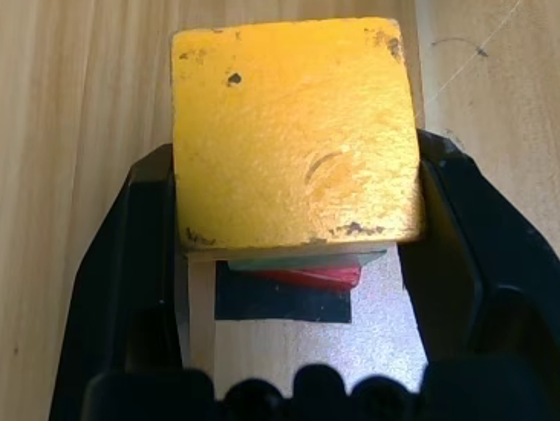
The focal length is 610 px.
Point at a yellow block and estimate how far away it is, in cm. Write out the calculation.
Location: (299, 150)
Endpoints: (173, 146), (413, 132)
Span in the image = √((413 − 173)² + (146 − 132)²) = 240 px
Real span ≈ 4.2 cm
Depth = focal length × real span / span in the image = 610 × 4.2 / 240 = 10.7 cm
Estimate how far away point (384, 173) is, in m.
0.10
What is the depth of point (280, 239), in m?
0.10
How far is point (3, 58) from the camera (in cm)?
26.0
